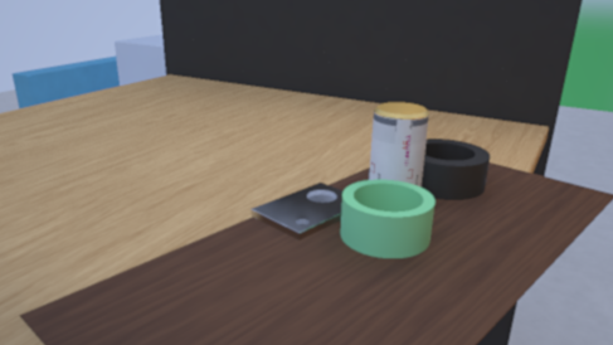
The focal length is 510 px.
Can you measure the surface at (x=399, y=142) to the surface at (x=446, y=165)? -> About 0.088 metres
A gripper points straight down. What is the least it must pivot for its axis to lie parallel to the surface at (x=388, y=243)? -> About 0 deg
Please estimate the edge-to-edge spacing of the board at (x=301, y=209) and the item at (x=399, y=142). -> About 0.010 metres
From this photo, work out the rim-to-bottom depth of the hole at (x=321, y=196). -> About 0.007 metres
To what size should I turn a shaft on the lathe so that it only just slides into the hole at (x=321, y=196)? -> About 0.038 metres
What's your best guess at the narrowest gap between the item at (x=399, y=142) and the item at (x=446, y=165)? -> About 0.007 metres
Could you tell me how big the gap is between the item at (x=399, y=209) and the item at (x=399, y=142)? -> About 0.018 metres
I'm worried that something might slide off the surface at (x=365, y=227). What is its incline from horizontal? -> About 90 deg
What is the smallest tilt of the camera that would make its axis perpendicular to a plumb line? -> About 21 deg
